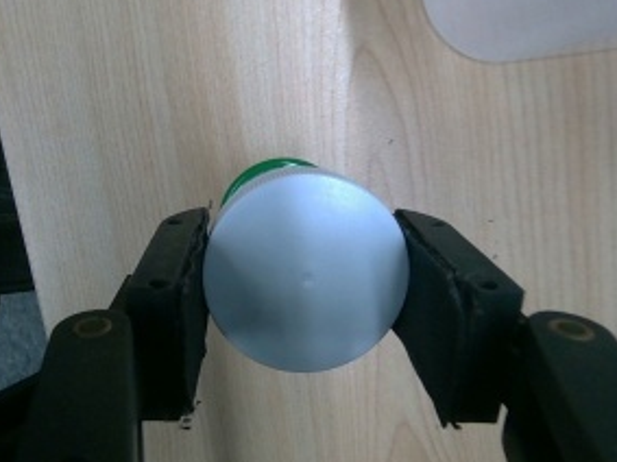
Determine whether the small round container near 306,253 is narrower than 0.02 metres.
[A] No
[B] Yes
[A]
Find the depth of the small round container near 306,253.
[A] 0.336 metres
[B] 0.172 metres
[C] 0.088 metres
[C]
